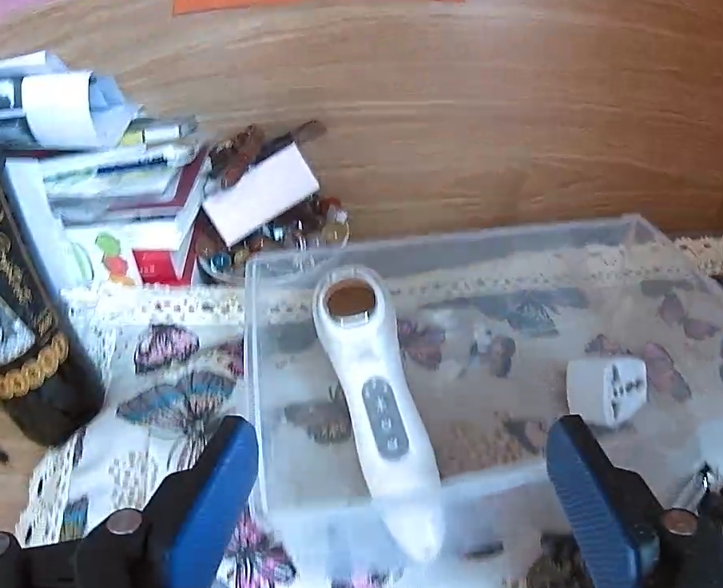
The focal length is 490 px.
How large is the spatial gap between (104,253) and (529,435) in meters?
0.27

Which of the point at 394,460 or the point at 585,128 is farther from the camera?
the point at 585,128

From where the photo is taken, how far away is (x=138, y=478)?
8.99 inches

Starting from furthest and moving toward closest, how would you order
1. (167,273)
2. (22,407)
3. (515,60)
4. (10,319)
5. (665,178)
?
(665,178), (515,60), (167,273), (22,407), (10,319)

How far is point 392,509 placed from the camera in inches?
5.66

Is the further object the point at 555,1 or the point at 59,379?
the point at 555,1

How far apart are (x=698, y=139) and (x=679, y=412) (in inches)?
11.58

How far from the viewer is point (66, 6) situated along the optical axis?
267 millimetres

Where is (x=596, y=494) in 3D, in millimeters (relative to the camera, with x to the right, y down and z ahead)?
(42, 37, 77)

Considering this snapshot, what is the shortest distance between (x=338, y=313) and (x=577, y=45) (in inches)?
11.41

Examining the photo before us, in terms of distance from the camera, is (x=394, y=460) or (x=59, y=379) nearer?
(x=394, y=460)

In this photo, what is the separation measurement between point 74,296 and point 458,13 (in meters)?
0.32

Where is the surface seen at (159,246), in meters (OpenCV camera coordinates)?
(-0.122, -0.028, 0.277)

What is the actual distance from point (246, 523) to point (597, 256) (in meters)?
0.31

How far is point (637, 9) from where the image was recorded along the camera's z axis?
1.011 feet

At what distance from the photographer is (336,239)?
1.087 ft

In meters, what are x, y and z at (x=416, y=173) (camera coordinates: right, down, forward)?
(0.044, -0.097, 0.386)

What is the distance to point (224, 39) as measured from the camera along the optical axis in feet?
1.01

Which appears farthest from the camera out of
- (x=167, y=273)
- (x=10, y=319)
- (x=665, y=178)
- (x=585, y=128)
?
(x=665, y=178)

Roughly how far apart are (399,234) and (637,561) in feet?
1.20

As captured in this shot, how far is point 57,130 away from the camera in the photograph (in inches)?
8.60

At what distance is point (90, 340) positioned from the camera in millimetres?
291

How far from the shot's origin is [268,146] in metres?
0.30
